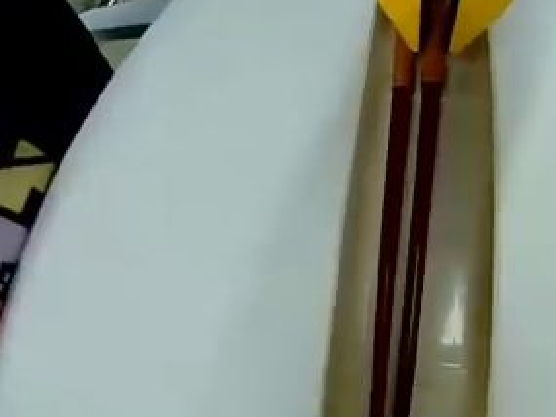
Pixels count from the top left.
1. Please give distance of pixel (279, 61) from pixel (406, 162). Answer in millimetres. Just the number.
91
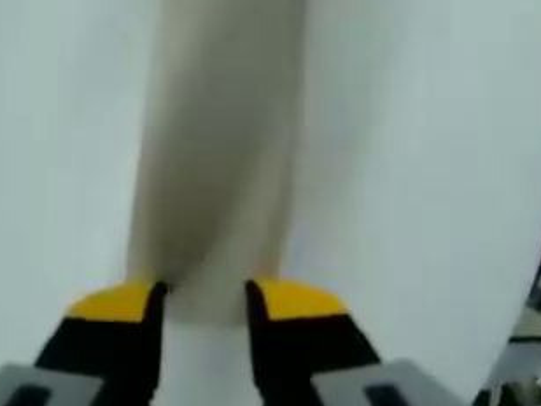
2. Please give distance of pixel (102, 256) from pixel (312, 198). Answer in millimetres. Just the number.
95
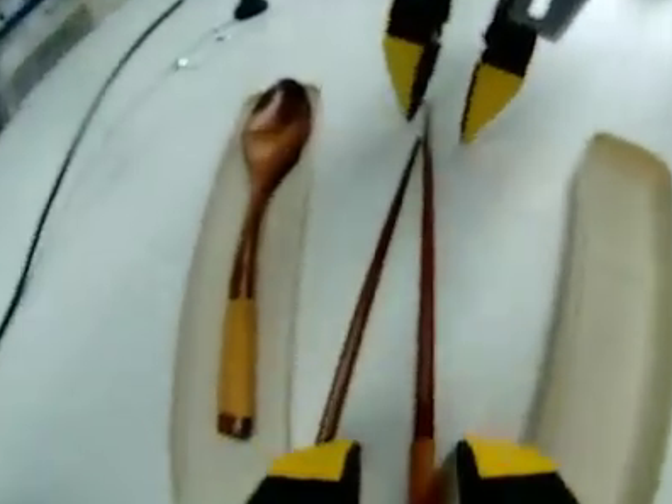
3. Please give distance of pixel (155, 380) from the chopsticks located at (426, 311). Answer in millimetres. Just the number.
128
